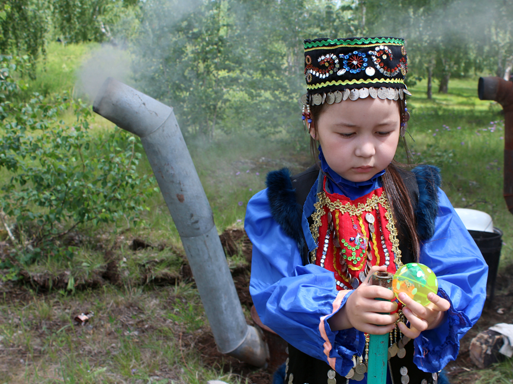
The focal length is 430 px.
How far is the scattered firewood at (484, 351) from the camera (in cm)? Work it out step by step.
Opposite edges: (487, 329), (486, 367)
Real size: about 25.1 cm
Size in the image = sqrt((487 - 486)^2 + (367 - 329)^2) = 38 px
Depth = focal length * real size / size in the image = 430 * 25.1 / 38 = 284.0 cm
